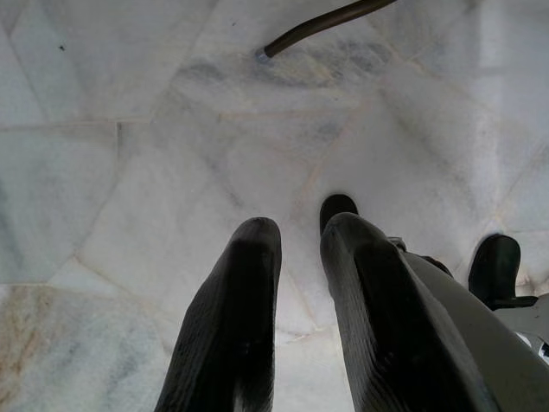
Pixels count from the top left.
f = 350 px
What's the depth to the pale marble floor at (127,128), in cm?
69.2
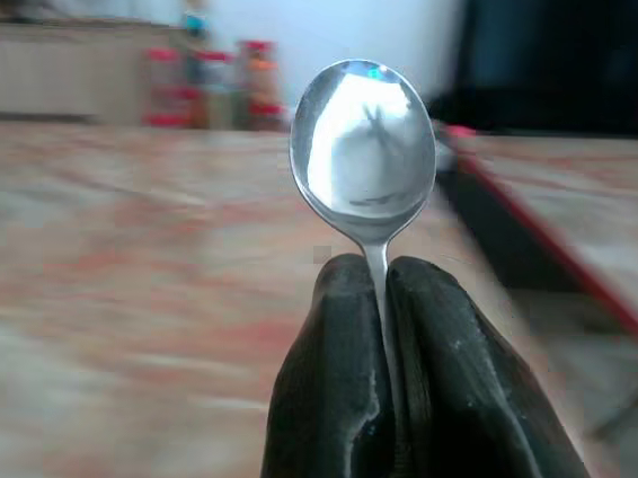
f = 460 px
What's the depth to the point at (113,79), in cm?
106.5
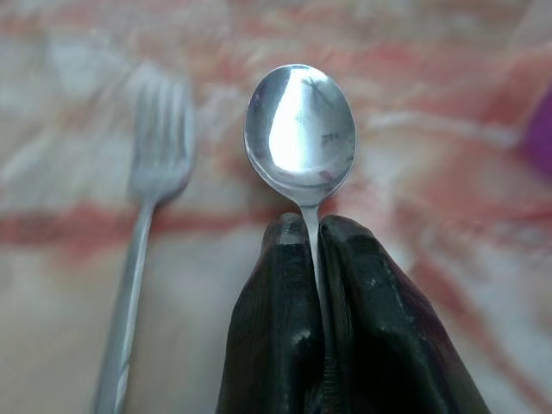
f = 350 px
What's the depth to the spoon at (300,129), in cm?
12.7
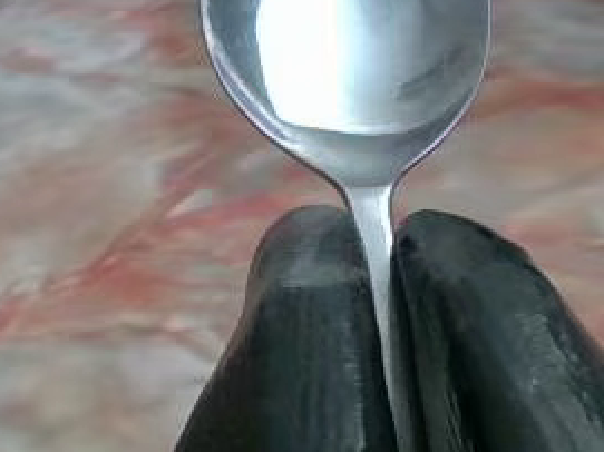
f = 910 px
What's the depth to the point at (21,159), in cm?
42.8
